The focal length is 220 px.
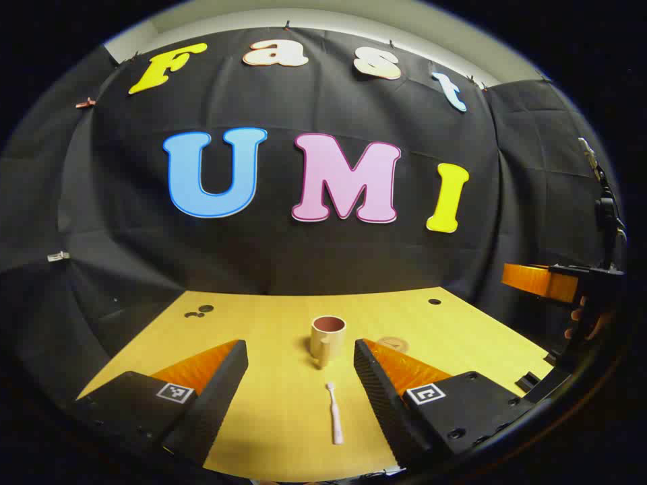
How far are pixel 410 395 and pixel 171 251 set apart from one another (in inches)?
30.20

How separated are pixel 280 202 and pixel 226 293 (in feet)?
1.35

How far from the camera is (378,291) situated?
0.81 metres

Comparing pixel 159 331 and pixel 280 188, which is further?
pixel 280 188

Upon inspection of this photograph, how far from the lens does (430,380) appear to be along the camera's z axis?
3.05 inches

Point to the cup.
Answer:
(327, 339)

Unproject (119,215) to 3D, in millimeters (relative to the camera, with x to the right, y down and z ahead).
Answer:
(-679, -111, 477)

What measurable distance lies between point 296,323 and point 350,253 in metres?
0.32

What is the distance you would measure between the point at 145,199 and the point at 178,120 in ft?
1.02

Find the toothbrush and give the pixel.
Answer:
[335,412]

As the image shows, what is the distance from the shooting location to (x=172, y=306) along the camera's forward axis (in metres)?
0.52

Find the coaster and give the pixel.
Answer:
(392, 344)

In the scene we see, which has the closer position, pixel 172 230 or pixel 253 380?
pixel 253 380

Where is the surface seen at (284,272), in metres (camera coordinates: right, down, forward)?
(-0.134, 0.116, 0.720)

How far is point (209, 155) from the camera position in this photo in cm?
52.5

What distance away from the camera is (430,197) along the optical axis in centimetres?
71.5

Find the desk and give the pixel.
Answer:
(276,431)

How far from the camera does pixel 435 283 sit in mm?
865

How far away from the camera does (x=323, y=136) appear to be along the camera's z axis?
22.83 inches

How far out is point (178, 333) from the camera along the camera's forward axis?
1.341 feet
